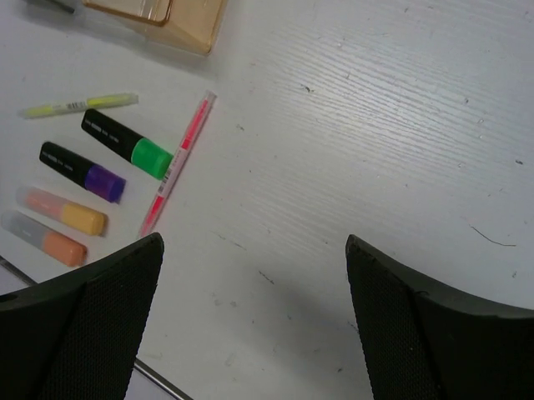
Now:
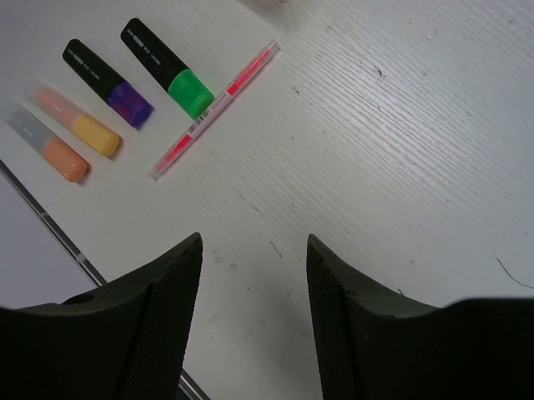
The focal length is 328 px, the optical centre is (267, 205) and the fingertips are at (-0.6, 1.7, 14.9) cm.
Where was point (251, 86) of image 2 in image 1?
[201, 136]
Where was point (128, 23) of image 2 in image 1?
[84, 115]
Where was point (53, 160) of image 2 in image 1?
[53, 252]
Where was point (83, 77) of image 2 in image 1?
[60, 172]
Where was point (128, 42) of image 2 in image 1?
[89, 131]
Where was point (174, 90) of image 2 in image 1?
[136, 159]
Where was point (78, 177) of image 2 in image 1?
[77, 260]
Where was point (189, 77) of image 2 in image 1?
[146, 144]
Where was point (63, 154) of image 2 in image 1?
[61, 244]
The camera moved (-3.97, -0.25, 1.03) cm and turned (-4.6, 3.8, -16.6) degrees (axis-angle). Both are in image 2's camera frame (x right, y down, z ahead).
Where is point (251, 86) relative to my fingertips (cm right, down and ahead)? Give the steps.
Match in image 1: (201, 136)
Lens distortion: small
With the camera's turn undone = (201, 136) rotated by (4.6, -3.8, 16.6) degrees = (204, 87)
Disparity in x = 204 - 251 = -47 px
Pixels from centre = 204 - 267 = -63 px
Depth = (focal length · move right - pixels from centre · move ahead) / disparity = (328 · (-3.97) - (-63) · 1.03) / (-47) = (-1302.16 - (-64.89)) / (-47) = -1237.27 / (-47) = 26.3 cm
Right of the camera = (x - centre x) · depth / focal length = (251 - 267) · 26.3 / 328 = -1.3 cm
Down from the camera = (y - centre y) · depth / focal length = (86 - 205) · 26.3 / 328 = -9.5 cm
From the fingertips = (right, down, depth) - fingertips = (-1.3, -9.5, 26.3) - (-0.6, 1.7, 14.9) = (-0.7, -11.2, 11.4) cm
Between the fingers? no
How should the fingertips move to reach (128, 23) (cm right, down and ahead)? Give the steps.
Match in image 1: (84, 115)
Lens distortion: small
With the camera's turn undone = (84, 115) rotated by (4.6, -3.8, 16.6) degrees = (88, 26)
Disparity in x = 88 - 128 = -40 px
Pixels from centre = 88 - 267 = -179 px
Depth = (focal length · move right - pixels from centre · move ahead) / disparity = (328 · (-3.97) - (-179) · 1.03) / (-40) = (-1302.16 - (-184.37)) / (-40) = -1117.79 / (-40) = 27.9 cm
Right of the camera ≈ -12.1 cm
Down from the camera ≈ -15.6 cm
From the fingertips = (right, down, depth) - fingertips = (-12.1, -15.6, 27.9) - (-0.6, 1.7, 14.9) = (-11.5, -17.3, 13.0) cm
Between the fingers? no
